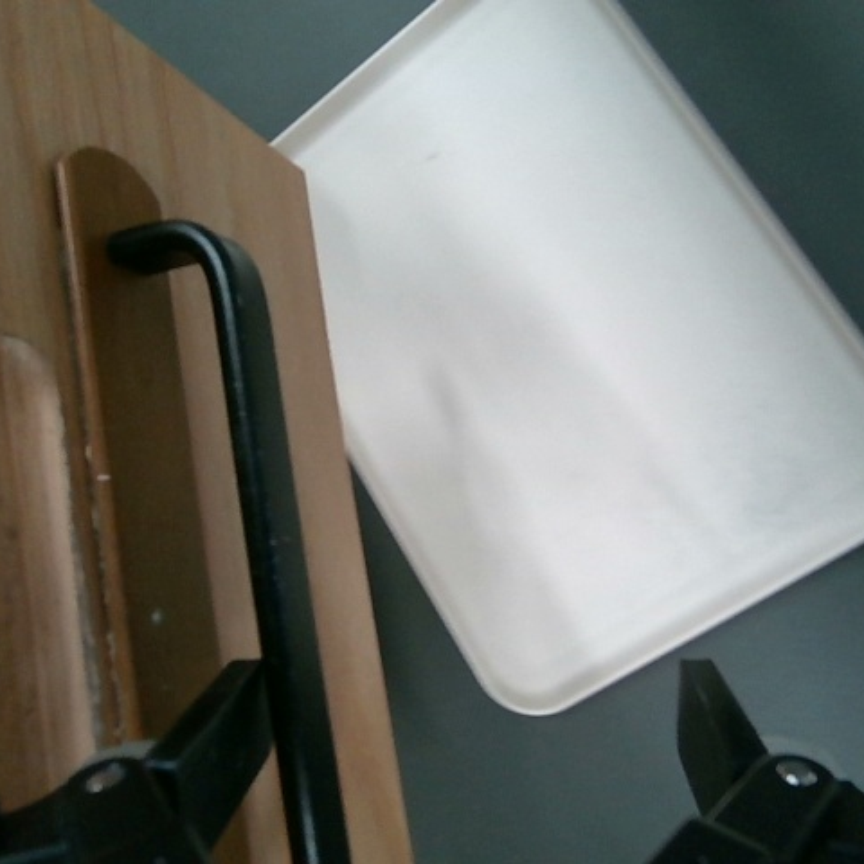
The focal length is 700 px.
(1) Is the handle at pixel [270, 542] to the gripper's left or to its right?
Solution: left
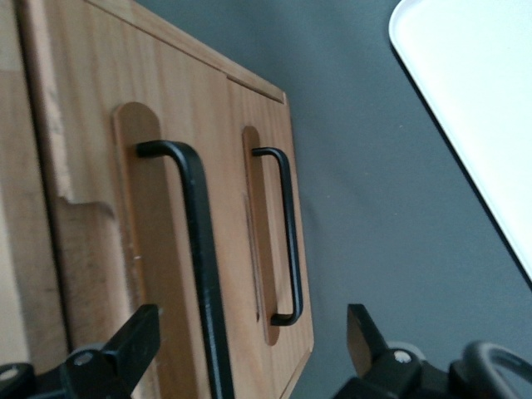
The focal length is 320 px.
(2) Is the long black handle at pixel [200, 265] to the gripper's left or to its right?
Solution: left
